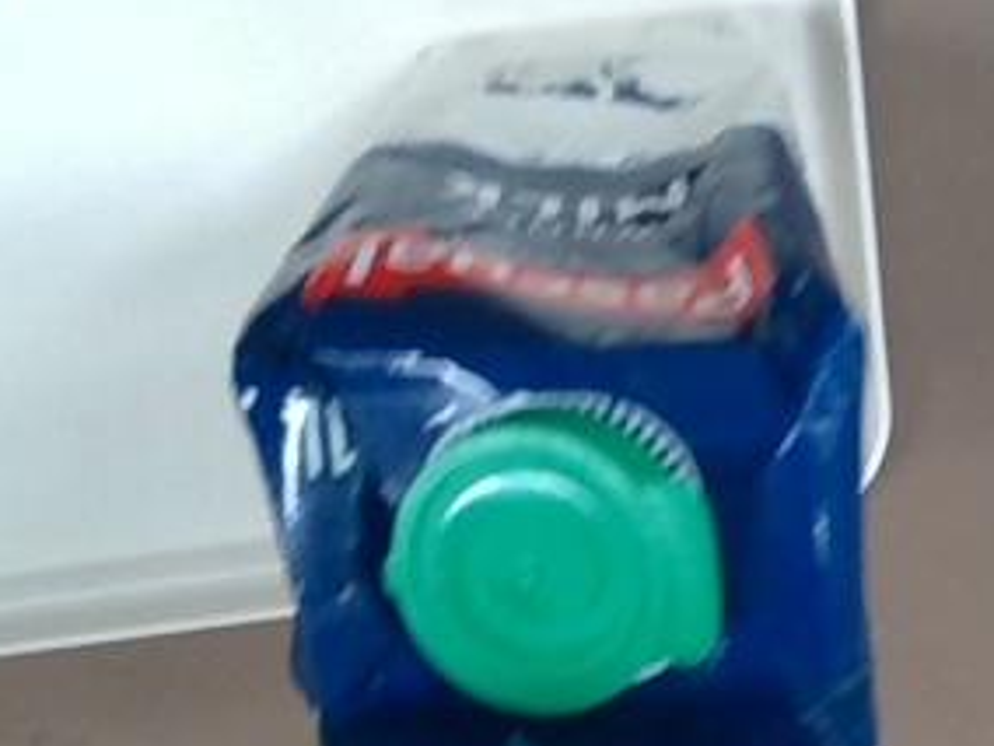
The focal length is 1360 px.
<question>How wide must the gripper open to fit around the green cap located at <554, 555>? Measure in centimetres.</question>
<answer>3.3</answer>
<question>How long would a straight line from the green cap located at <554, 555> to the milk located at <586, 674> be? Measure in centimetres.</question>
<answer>1.3</answer>
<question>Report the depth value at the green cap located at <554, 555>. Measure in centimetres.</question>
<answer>13.8</answer>
